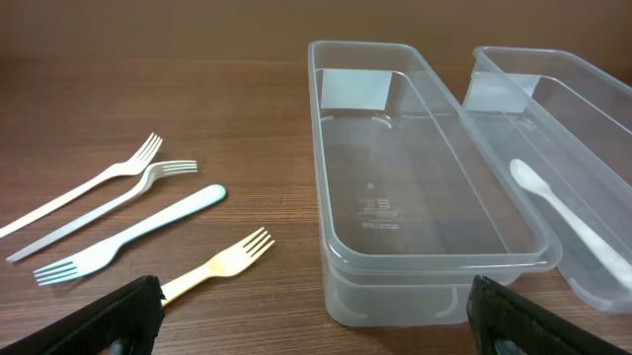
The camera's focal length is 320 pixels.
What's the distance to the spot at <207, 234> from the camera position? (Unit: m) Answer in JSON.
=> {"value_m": 0.286}
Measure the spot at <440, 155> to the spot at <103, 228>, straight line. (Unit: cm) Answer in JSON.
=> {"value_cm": 34.1}
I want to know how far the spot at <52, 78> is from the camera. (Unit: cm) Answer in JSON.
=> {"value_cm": 48.3}
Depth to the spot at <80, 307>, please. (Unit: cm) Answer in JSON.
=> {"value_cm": 23.1}
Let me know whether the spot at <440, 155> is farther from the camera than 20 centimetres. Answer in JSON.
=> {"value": true}
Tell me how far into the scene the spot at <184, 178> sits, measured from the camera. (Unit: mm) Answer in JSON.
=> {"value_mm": 336}
